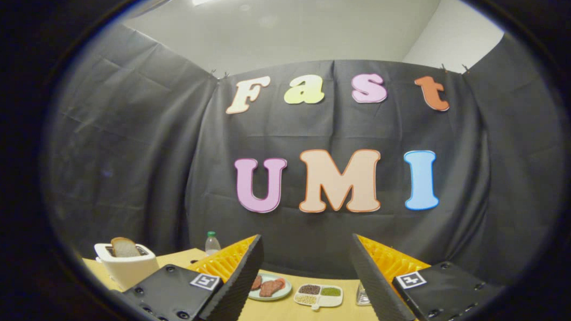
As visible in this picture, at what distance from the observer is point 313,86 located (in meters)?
0.866

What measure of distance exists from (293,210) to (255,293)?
43.8 cm

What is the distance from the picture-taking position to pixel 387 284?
55mm

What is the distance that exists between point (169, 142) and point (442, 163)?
1.424 meters

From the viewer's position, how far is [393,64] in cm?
76.2

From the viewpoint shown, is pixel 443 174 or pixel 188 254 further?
pixel 188 254

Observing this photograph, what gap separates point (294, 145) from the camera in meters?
0.806

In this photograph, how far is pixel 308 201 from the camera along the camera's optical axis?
71.8 centimetres

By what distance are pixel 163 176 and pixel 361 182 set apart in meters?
1.016

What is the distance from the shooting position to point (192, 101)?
1032 millimetres

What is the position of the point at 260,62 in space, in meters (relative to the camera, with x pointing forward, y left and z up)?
(1.838, 0.352, 1.371)

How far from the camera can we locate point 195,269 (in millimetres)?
77

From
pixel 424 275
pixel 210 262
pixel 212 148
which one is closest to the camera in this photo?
pixel 424 275

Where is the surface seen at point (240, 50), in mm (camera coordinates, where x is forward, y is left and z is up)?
(1729, 626, 1566)

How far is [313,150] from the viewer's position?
2.519 ft

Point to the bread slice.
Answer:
(124, 247)

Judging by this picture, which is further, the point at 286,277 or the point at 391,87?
the point at 391,87

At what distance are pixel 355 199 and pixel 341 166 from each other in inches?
6.74
